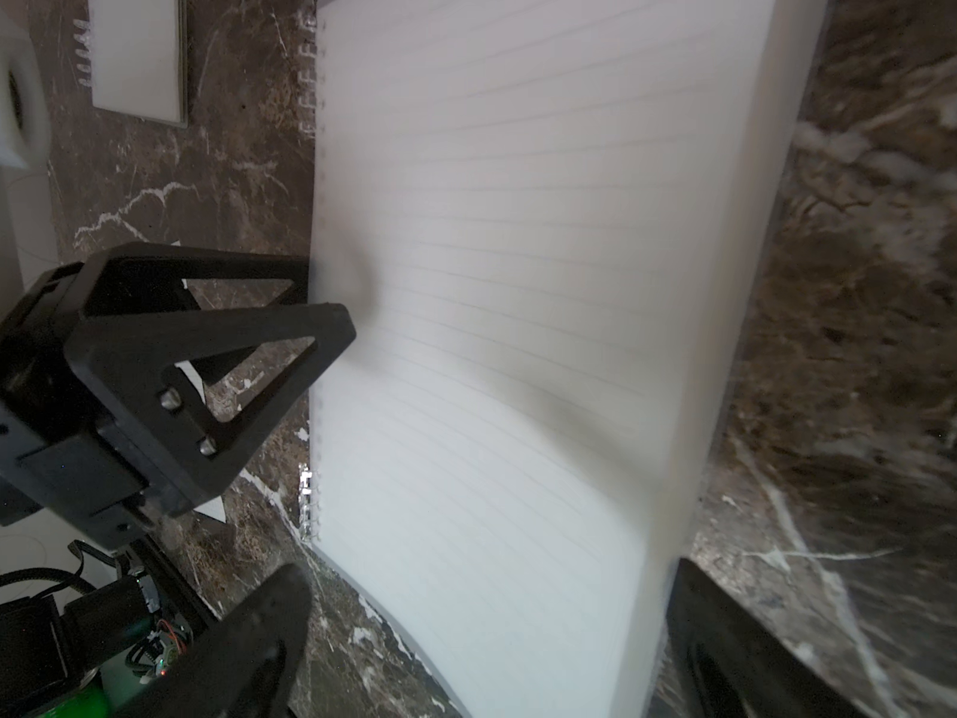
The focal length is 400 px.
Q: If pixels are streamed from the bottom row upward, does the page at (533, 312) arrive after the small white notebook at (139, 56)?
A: No
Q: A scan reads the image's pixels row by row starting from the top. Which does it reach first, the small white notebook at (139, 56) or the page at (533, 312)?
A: The small white notebook
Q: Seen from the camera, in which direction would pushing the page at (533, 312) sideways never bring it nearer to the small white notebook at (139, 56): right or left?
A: Right
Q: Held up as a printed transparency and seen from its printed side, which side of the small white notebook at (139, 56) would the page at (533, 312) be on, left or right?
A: Right
